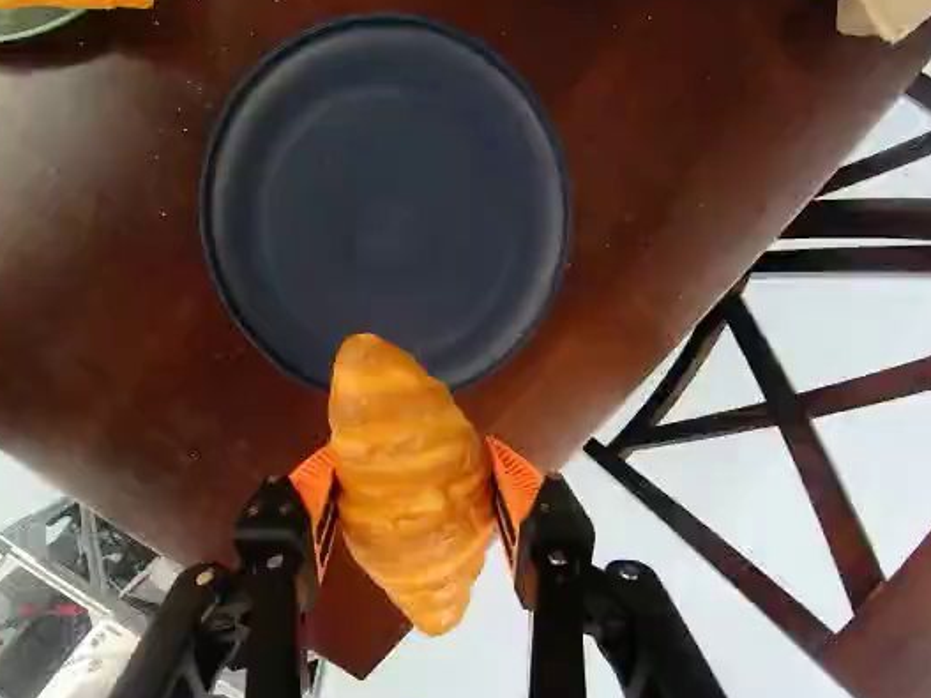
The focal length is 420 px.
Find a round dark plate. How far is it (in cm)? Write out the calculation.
Location: (386, 198)
Edges: (202, 201), (566, 201)
Size in the image = 566 - 202 = 364 px
Physical size ~ 25.4 cm
Distance = focal length * physical size / size in the image = 420 * 25.4 / 364 = 29.3 cm
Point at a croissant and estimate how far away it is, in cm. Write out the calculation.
Location: (408, 455)
Edges: (339, 491), (490, 474)
Size in the image = sqrt((490 - 339)**2 + (491 - 474)**2) = 152 px
Physical size ~ 5.8 cm
Distance = focal length * physical size / size in the image = 420 * 5.8 / 152 = 16.0 cm
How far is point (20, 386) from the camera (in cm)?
32.5
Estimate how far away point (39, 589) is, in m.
0.642
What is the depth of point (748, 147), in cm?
30.5
